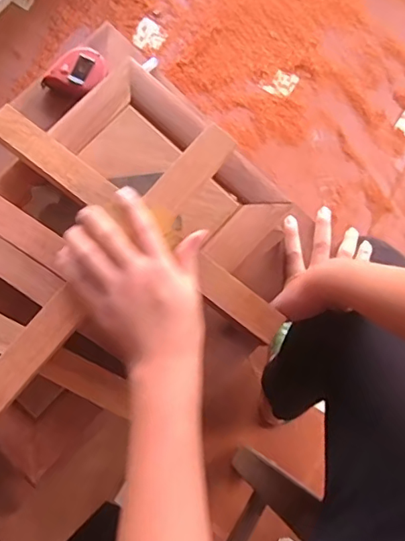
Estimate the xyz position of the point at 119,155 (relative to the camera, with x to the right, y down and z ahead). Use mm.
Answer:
(-90, -121, 538)

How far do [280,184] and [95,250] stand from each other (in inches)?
30.79

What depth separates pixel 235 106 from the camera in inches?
45.59

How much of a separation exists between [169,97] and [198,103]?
625 mm

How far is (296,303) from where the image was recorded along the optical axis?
0.52m

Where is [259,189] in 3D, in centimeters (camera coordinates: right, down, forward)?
(5.6, -8.4, 54.7)

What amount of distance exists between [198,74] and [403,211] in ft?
1.77

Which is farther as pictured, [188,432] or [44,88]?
[44,88]

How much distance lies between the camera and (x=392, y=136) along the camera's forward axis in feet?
3.96

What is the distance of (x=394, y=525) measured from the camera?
43.5 cm

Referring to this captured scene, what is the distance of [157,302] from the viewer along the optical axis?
42.0 cm

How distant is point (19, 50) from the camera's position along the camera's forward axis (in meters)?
1.12

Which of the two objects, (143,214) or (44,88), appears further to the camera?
(44,88)

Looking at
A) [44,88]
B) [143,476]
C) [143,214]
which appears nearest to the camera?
[143,476]

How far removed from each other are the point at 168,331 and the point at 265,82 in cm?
91.0

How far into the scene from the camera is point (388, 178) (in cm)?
119.0

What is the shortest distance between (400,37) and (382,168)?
317 mm

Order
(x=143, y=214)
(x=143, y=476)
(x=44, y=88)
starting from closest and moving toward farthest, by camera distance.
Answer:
(x=143, y=476) < (x=143, y=214) < (x=44, y=88)

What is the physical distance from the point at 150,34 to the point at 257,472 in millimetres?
936

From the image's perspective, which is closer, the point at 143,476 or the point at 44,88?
the point at 143,476

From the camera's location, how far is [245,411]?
1.04 m

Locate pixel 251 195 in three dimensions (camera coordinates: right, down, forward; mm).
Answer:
(47, -78, 547)

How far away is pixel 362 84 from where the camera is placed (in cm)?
120.6
